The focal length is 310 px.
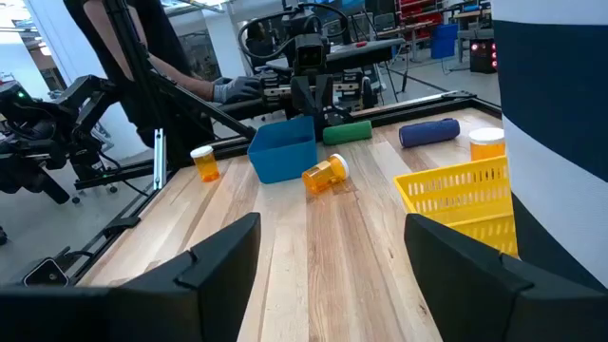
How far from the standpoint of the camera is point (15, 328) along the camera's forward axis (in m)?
0.036

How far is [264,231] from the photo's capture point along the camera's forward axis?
1.432 feet

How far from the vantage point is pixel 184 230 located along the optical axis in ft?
1.601

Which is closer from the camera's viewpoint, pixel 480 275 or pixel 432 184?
pixel 480 275

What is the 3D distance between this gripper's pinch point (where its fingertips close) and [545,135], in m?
0.163

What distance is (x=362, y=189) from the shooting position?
19.09 inches

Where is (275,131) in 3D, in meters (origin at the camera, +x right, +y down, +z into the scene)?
(-0.065, -0.092, 0.690)

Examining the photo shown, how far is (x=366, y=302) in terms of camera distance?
11.31 inches

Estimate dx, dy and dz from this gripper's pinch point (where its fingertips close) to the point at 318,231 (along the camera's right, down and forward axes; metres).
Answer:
(0.009, 0.059, 0.299)

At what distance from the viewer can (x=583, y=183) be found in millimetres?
166

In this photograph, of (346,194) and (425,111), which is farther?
(425,111)

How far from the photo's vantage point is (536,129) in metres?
0.195

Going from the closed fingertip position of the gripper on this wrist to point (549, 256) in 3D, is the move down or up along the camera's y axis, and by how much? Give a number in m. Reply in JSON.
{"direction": "down", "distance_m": 0.043}

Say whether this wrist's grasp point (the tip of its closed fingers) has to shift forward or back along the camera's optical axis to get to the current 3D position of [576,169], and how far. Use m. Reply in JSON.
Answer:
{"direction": "forward", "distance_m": 0.059}

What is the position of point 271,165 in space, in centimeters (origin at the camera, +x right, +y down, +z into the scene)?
(-6.0, -1.3, 56.3)

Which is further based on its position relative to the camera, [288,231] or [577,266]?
[288,231]

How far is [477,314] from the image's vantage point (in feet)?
0.223

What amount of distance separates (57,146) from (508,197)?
2.907 feet

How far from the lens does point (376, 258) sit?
0.338 meters

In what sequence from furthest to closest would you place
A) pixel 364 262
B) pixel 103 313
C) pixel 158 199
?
pixel 158 199 > pixel 364 262 > pixel 103 313

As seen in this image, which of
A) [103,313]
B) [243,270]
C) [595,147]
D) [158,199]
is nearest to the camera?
[103,313]

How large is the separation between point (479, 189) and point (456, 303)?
1.118 ft

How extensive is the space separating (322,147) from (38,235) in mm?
3369

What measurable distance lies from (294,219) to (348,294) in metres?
0.165

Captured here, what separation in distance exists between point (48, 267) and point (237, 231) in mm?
435

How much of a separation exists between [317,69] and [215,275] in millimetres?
538

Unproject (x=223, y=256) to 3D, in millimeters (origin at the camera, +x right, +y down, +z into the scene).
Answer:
(-19, 20, 71)
